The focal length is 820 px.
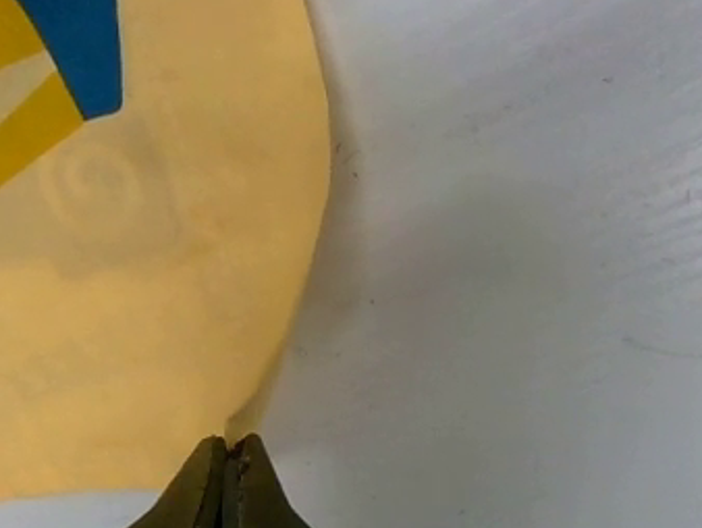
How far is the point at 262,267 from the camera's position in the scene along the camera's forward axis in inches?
6.79

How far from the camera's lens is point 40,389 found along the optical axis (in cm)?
20.1

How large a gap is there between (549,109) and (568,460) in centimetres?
7.6

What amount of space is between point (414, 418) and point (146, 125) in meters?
0.085

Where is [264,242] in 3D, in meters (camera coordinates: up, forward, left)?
(0.004, 0.170, 0.018)

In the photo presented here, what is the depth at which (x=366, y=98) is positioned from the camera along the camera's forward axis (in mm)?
154

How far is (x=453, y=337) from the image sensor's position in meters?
0.172

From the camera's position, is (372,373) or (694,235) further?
(372,373)

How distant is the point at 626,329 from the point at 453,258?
3.6cm

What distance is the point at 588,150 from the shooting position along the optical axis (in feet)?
0.495

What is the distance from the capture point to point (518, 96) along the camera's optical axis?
14.9 cm

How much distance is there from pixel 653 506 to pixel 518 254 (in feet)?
0.217

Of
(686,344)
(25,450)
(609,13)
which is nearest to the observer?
(609,13)

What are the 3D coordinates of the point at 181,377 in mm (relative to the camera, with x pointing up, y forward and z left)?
(-27, 190, 40)

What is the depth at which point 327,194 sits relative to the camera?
0.163 m

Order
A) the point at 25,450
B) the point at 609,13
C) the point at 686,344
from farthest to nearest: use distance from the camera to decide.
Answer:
the point at 25,450
the point at 686,344
the point at 609,13

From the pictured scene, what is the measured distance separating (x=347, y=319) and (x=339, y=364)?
1.2 cm

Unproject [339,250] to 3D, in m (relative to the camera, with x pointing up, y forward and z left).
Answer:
(0.002, 0.168, 0.003)

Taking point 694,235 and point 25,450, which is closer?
point 694,235

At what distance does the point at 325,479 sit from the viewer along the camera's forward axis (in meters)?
0.196

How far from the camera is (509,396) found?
17.6 centimetres

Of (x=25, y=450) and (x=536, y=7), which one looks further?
(x=25, y=450)

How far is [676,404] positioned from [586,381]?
1.8 centimetres
